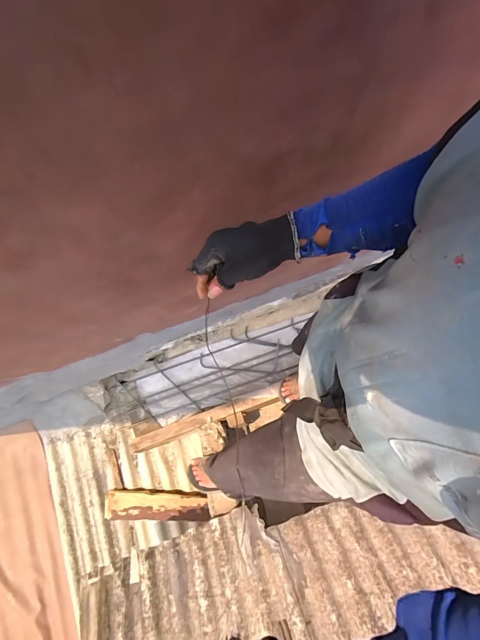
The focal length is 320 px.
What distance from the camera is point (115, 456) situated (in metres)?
1.384

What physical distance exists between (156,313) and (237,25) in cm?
67.9

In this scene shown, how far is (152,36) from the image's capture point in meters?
0.240

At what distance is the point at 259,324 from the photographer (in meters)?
1.406

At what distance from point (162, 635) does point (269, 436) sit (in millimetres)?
705

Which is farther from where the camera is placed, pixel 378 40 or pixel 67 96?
pixel 378 40

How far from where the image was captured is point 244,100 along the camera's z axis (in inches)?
12.92

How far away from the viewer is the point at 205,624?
84.3cm

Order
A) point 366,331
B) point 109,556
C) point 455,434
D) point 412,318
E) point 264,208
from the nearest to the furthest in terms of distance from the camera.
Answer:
point 455,434 → point 412,318 → point 366,331 → point 264,208 → point 109,556

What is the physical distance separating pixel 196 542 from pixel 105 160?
3.483 ft

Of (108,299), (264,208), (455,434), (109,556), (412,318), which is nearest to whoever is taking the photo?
(455,434)

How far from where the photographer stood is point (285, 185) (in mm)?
489

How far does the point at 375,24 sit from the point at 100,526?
1708mm

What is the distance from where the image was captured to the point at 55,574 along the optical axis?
1317 millimetres

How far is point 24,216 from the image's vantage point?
1.182ft

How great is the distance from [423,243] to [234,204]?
0.320 metres

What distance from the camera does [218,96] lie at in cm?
31.4

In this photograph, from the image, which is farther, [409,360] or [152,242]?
[152,242]

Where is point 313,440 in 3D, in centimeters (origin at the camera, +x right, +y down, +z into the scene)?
(11.7, 19.2, 51.1)

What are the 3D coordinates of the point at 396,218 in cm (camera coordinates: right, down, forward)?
(18.8, -12.1, 38.4)

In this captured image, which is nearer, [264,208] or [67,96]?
[67,96]

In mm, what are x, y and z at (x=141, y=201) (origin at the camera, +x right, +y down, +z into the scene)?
(-125, -151, 407)

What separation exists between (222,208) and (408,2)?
28.9 centimetres
